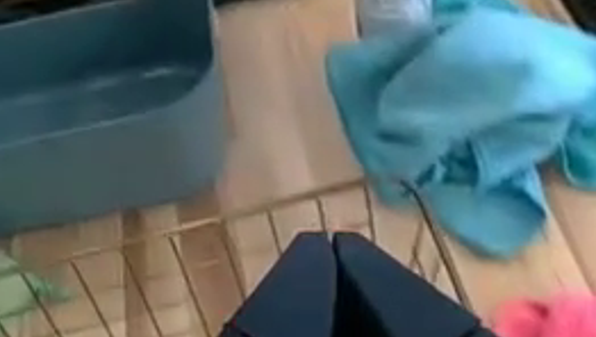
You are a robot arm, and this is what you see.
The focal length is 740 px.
* **distant one of point (30, 130), point (199, 247):** Point (30, 130).
* **distant one of point (167, 39), point (417, 37):** Point (167, 39).
* **point (333, 126) depth:** 0.606 m.
